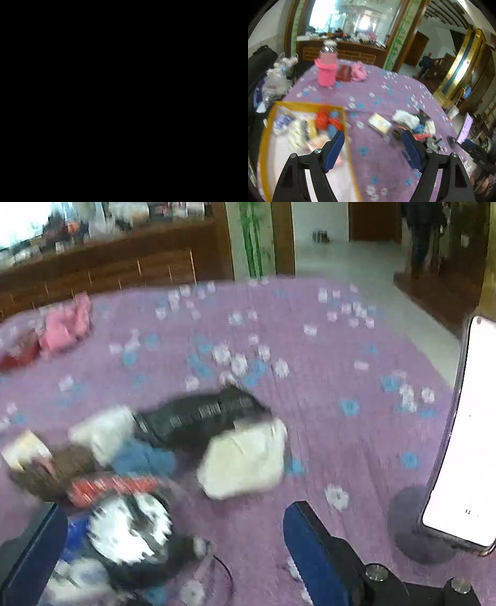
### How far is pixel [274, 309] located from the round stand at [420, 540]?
0.465 meters

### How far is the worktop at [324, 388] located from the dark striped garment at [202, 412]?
0.168 meters

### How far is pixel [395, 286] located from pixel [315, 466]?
3.274 meters

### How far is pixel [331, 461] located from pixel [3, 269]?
1.406 meters

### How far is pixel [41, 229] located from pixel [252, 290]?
1.166 meters

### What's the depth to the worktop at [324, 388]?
0.399 meters

